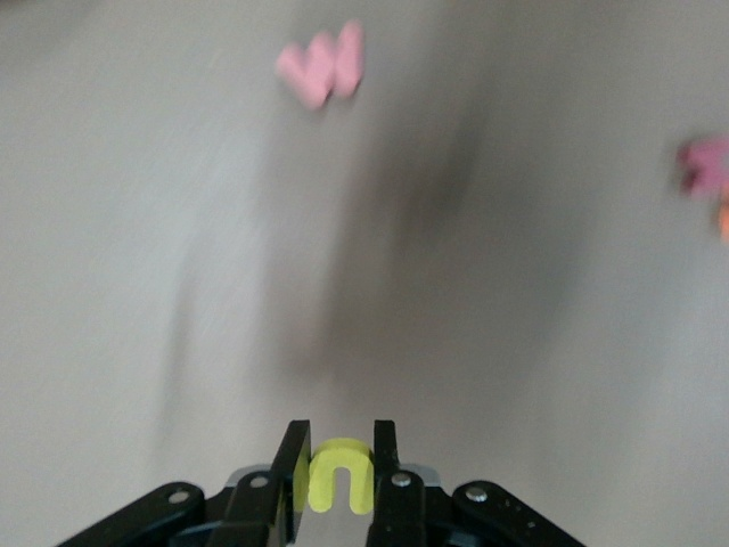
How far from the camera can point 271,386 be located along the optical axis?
0.220 meters

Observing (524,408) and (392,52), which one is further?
(524,408)

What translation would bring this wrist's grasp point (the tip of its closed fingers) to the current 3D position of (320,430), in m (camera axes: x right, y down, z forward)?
(-0.014, 0.016, 0.063)

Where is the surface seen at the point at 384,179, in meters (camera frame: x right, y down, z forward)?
(0.008, -0.046, 0.205)

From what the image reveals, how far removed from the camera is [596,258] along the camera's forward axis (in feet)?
0.739

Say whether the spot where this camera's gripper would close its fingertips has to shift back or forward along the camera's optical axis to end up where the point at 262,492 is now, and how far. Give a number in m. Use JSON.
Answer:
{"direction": "back", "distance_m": 0.052}

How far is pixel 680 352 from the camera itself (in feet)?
0.796

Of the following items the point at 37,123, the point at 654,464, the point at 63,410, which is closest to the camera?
the point at 37,123

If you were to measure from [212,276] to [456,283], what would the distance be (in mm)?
117

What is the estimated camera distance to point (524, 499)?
251 mm

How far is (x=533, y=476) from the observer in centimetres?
24.8

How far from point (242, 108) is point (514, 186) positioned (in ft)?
0.428

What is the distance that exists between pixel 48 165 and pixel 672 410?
13.42 inches

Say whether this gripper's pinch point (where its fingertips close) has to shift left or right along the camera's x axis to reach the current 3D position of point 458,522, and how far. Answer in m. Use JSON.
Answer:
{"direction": "right", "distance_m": 0.032}

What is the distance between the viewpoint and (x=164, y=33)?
0.597ft

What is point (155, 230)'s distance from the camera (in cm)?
19.8

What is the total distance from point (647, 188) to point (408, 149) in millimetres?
124

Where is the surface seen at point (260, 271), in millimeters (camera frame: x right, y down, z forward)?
(-51, -3, 207)

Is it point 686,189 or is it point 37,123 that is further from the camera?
point 686,189

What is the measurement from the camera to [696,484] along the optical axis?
26.3 centimetres

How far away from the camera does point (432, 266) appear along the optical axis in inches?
8.50

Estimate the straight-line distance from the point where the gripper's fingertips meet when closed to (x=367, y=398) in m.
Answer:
0.063

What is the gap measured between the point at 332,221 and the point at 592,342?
153 mm

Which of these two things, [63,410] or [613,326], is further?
[613,326]

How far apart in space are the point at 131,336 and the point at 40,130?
0.316 feet

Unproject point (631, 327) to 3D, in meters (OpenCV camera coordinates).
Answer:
(0.142, 0.026, 0.236)

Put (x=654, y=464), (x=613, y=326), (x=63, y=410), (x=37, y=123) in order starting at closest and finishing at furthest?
(x=37, y=123)
(x=63, y=410)
(x=613, y=326)
(x=654, y=464)
